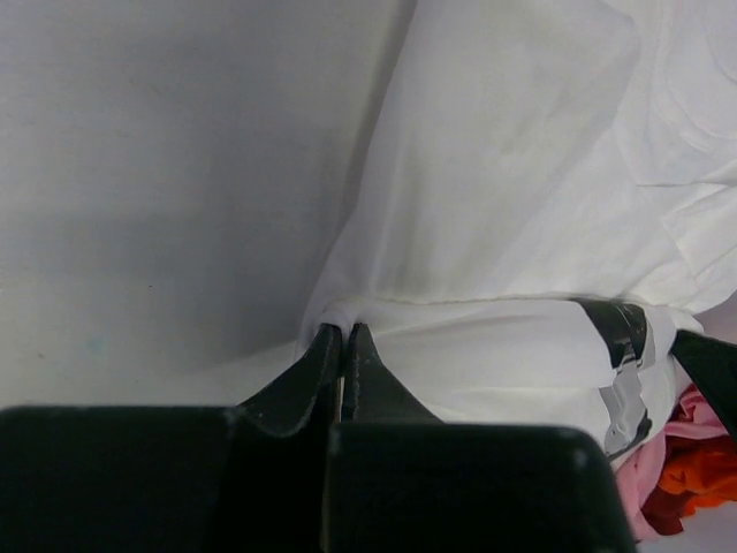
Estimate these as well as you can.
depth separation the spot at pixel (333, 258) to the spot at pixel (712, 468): 12 inches.
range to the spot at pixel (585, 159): 7 inches.
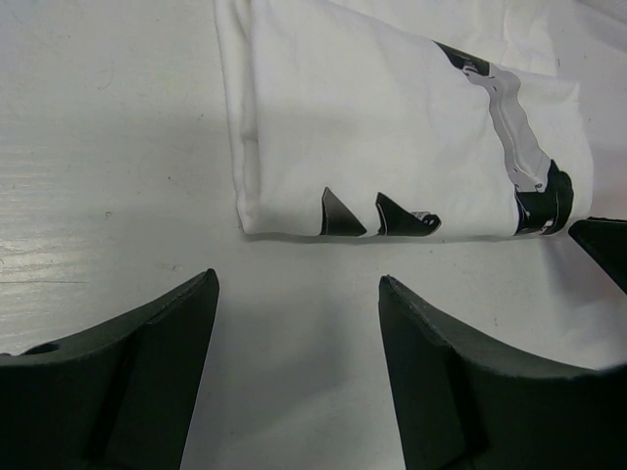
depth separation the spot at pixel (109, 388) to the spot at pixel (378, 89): 5 inches.
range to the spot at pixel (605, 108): 16 inches.
